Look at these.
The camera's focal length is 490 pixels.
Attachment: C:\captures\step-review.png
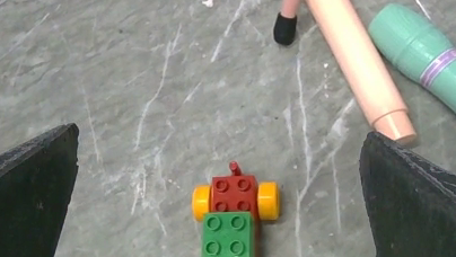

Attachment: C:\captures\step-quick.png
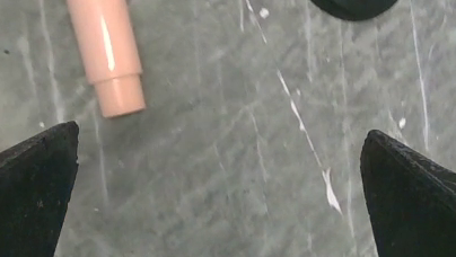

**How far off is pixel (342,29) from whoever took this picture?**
The camera is 36.6 cm from pixel (342,29).

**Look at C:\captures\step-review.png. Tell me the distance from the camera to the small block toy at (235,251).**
That's 32.3 cm.

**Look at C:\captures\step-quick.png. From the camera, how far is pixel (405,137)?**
It's about 38.3 cm away.

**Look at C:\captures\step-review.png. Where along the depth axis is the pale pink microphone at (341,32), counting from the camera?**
It's roughly 39.2 cm from the lens.

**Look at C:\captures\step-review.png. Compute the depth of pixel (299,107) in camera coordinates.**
Roughly 40.7 cm from the viewpoint.

